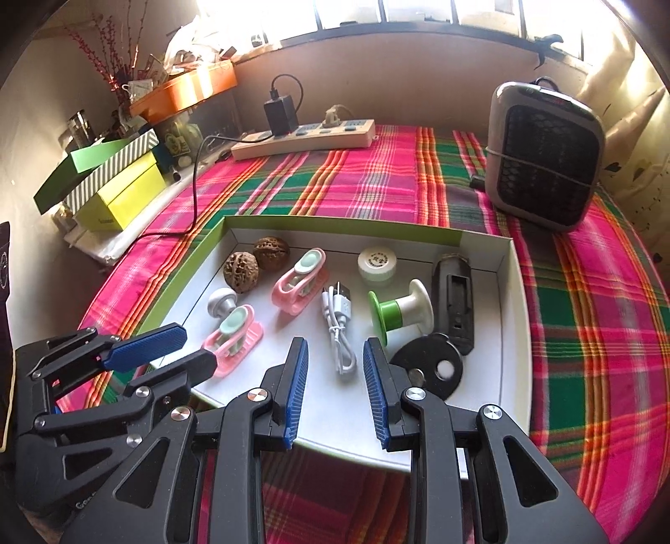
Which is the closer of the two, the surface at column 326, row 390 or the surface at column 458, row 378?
the surface at column 458, row 378
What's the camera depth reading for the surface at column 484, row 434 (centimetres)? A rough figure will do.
about 5 cm
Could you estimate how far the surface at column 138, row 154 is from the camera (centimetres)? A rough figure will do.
about 34 cm
